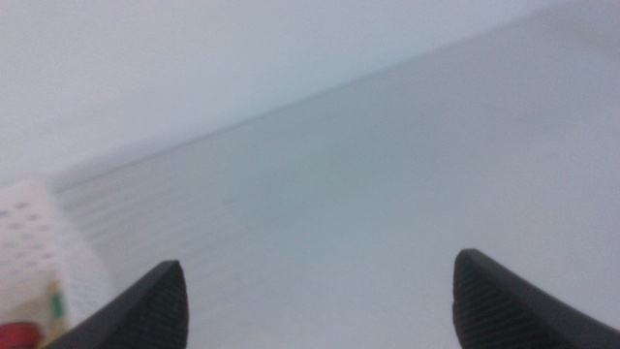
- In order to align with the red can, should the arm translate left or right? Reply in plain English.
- Left, that's it.
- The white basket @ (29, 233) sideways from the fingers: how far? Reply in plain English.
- 24.1 cm to the left, roughly.
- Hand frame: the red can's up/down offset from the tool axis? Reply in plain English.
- A correction of 18.3 cm down.
